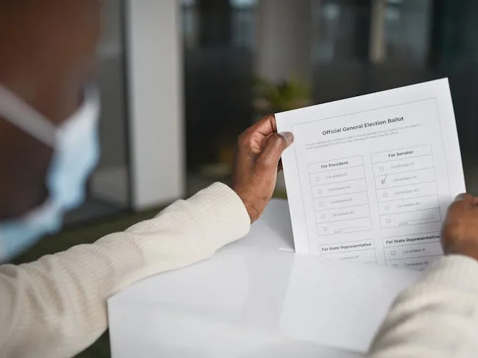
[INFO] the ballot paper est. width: 25.2cm.
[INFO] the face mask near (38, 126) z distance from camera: 76.6cm.
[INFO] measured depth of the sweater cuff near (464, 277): 93.4cm.
